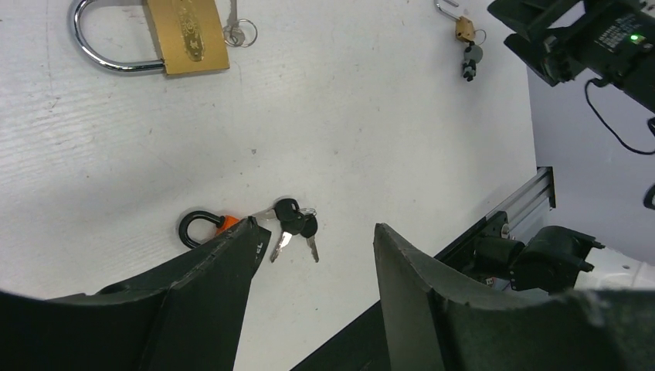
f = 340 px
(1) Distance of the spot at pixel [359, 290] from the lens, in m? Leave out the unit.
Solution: 0.394
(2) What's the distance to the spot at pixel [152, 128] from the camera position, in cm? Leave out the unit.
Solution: 25.4
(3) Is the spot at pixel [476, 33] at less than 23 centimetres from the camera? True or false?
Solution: False
